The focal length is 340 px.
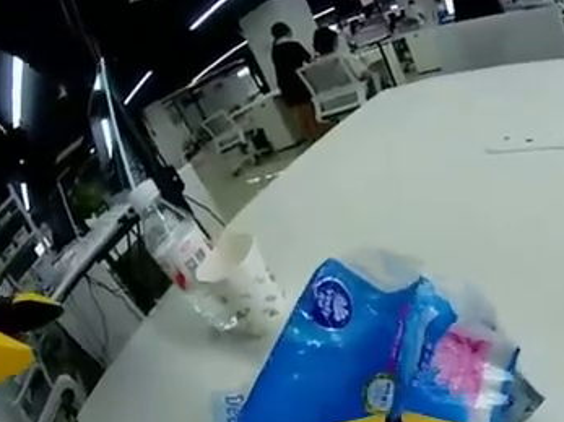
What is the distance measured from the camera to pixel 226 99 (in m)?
5.15

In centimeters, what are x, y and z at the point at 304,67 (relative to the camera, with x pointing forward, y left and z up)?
(281.7, -12.9, 125.1)

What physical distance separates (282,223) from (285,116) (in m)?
3.66

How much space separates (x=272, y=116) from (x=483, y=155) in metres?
3.96

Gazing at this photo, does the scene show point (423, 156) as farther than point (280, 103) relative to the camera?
No

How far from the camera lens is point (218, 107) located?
5219 mm

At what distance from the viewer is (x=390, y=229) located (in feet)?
1.17

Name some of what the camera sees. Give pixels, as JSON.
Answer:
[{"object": "blue tissue pack", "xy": [351, 370]}]

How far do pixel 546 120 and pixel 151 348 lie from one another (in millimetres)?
658

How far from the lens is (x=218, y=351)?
13.39 inches

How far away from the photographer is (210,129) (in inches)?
188.91

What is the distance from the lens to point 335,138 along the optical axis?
794mm

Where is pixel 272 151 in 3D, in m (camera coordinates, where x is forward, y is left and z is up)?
(4.540, 0.150, 0.784)

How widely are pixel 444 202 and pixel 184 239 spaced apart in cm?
27.6

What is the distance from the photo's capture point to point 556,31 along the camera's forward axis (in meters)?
0.69

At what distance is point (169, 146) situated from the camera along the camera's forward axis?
506.6cm

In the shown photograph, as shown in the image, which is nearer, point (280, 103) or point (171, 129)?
point (280, 103)

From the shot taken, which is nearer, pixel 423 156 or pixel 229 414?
pixel 229 414
